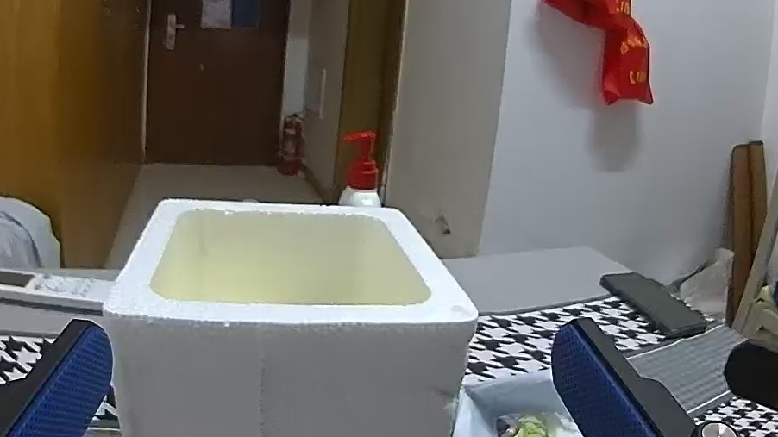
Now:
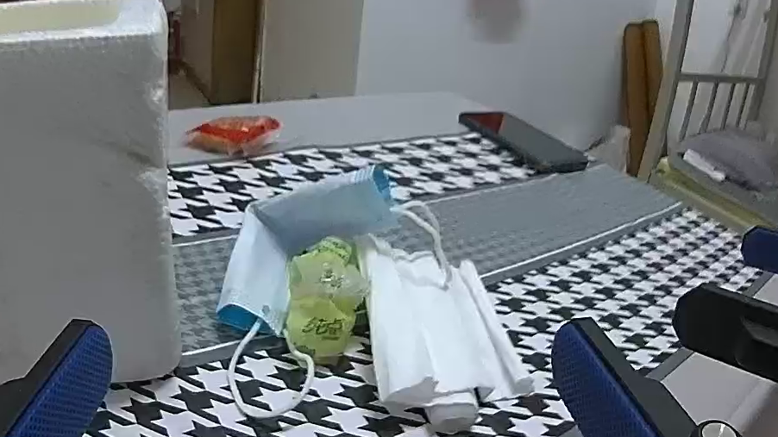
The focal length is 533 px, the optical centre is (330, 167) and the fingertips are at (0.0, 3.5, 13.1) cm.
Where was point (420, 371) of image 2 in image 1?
out of view
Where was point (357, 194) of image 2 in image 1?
[555, 388]
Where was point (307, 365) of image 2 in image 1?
out of view
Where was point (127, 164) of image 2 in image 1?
[439, 399]
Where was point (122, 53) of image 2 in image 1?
[456, 333]
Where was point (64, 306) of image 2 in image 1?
out of view
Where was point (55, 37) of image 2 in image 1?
[409, 320]
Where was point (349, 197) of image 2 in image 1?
[548, 390]
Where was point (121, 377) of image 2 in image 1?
out of view
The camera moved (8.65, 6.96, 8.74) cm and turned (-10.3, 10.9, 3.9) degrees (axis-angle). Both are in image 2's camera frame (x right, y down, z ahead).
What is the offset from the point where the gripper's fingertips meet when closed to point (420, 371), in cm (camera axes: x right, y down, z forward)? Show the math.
Same point in image 1: out of view, so can't triangulate
Estimated depth ≈ 22.2 cm
Right of the camera ≈ 4.0 cm
Down from the camera ≈ 9.1 cm
From the fingertips = (right, down, depth) - fingertips = (4.0, 9.1, 22.2) - (0.0, 3.5, 13.1) = (4.0, 5.6, 9.1) cm
Between the fingers? no
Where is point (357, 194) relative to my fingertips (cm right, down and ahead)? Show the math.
Same point in image 1: (555, 388)
Lens distortion: too large to triangulate
Estimated depth ≈ 29.7 cm
Right of the camera = (x - centre x) * depth / focal length = (357 - 330) * 29.7 / 533 = 1.5 cm
Down from the camera = (y - centre y) * depth / focal length = (194 - 167) * 29.7 / 533 = 1.5 cm
From the fingertips = (right, down, depth) - fingertips = (1.5, 1.5, 29.7) - (0.0, 3.5, 13.1) = (1.5, -2.0, 16.6) cm
Between the fingers? no
